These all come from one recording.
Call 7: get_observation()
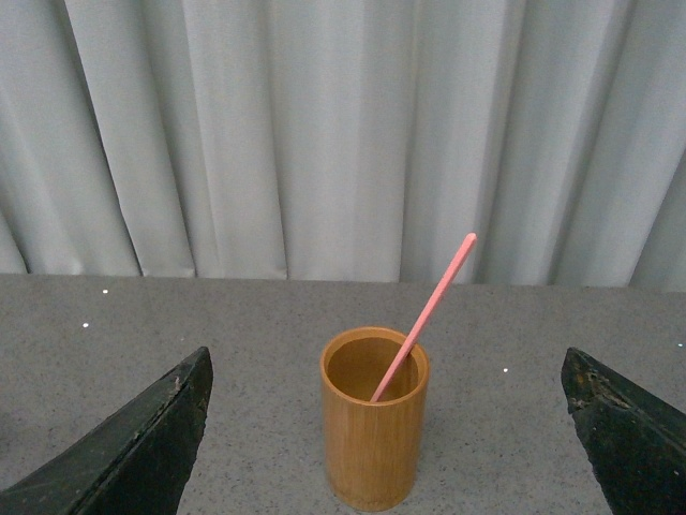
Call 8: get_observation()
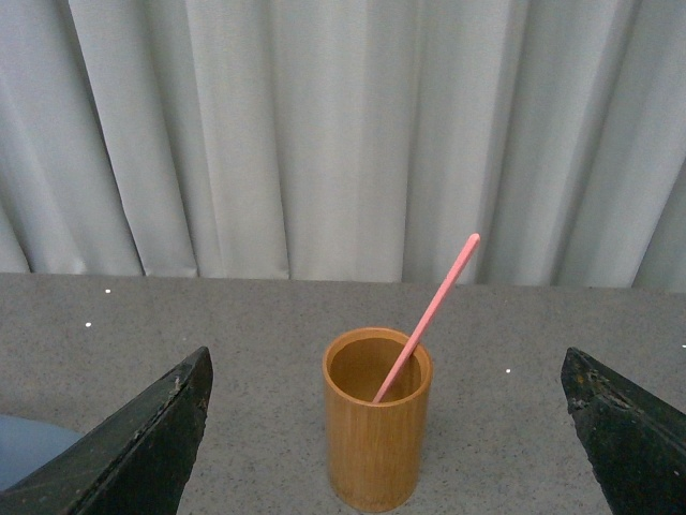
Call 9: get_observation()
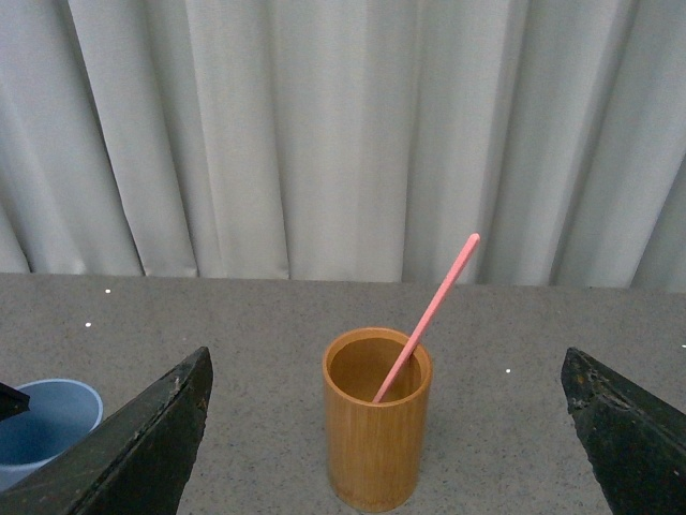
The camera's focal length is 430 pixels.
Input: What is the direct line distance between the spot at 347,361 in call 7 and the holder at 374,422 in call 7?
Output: Straight line: 6.5 cm.
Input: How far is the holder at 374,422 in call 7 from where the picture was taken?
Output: Estimated at 29.1 cm.
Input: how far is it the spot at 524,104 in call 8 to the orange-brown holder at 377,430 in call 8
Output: Somewhere around 47.2 cm.
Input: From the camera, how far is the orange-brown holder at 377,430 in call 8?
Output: Maybe 29.4 cm.
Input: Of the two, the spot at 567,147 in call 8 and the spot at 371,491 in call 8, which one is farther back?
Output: Probably the spot at 567,147 in call 8.
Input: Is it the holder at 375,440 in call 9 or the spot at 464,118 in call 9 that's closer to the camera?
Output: Going with the holder at 375,440 in call 9.
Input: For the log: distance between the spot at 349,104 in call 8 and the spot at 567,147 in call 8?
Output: I'd say 28.8 cm.
